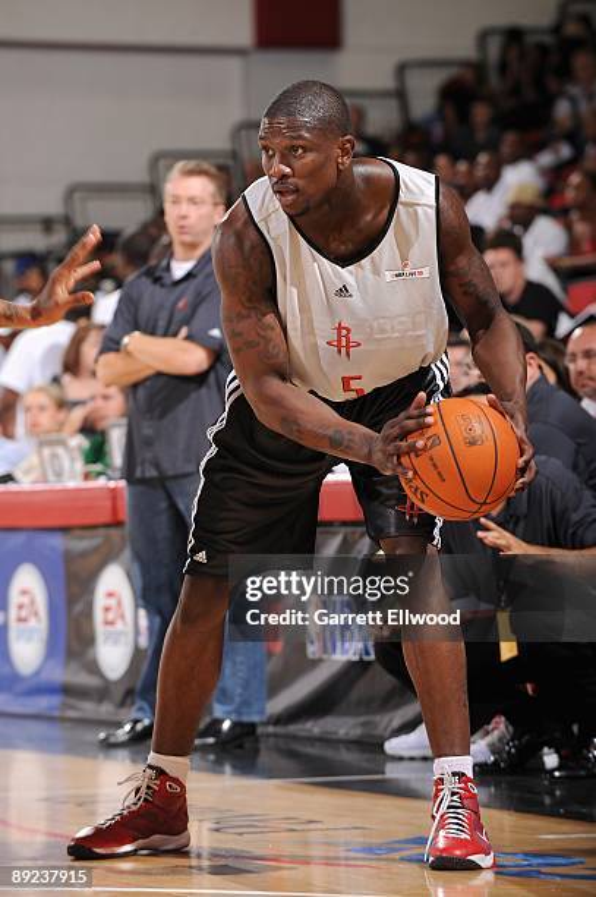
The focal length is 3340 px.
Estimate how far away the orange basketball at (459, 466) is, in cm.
699.2
